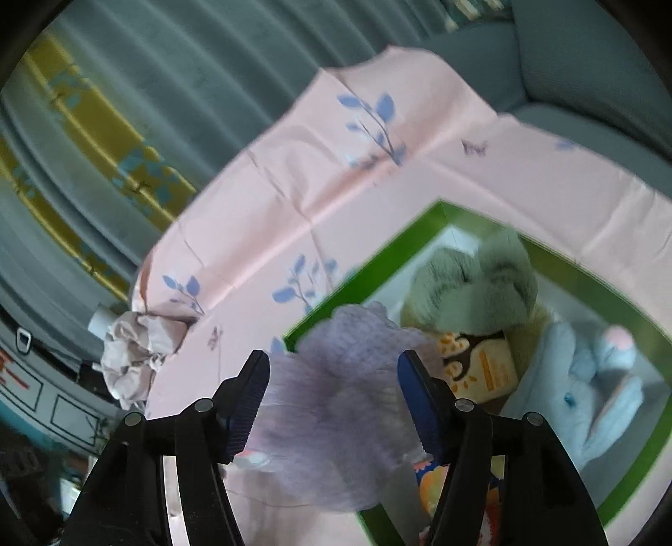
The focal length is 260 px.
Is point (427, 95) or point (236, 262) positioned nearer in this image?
point (427, 95)

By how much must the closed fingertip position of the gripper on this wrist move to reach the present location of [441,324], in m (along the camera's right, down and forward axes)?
(0.061, -0.015, 0.011)

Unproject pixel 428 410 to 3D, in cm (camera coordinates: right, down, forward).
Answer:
(3.1, 4.0, 7.4)

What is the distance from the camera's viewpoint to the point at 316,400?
0.392 ft

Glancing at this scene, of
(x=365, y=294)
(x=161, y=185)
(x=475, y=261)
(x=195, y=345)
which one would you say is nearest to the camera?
(x=475, y=261)

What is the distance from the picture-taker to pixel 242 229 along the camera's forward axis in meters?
0.519

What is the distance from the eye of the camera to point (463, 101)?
1.261ft

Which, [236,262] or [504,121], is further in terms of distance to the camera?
[236,262]

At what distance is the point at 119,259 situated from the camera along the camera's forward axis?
833 millimetres

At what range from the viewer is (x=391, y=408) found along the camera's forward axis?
11.1 cm

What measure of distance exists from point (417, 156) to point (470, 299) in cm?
40.3

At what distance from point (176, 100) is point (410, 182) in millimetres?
878

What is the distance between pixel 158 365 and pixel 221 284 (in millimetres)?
298

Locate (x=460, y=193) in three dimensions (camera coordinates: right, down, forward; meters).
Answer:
(0.173, -0.130, 0.310)

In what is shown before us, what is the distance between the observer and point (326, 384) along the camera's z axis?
0.126 meters

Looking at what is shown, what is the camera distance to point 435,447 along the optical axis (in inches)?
2.51

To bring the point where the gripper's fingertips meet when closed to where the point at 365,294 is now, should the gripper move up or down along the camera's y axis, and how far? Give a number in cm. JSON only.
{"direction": "up", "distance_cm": 3.0}

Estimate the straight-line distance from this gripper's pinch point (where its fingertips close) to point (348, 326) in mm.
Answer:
19

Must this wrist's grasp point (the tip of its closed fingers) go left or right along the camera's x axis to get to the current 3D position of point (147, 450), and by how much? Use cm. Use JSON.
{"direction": "left", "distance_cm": 5.7}

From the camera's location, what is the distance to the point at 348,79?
39.5 cm

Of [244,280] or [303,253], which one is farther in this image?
[244,280]

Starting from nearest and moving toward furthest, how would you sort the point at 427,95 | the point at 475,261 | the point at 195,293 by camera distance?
1. the point at 475,261
2. the point at 427,95
3. the point at 195,293

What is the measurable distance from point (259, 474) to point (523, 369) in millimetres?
285

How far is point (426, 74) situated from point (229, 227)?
20.89 inches

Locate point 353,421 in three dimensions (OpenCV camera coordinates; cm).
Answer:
(0.9, 6.3, 11.2)

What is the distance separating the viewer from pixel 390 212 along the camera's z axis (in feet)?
1.214

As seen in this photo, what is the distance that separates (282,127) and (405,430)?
0.566 meters
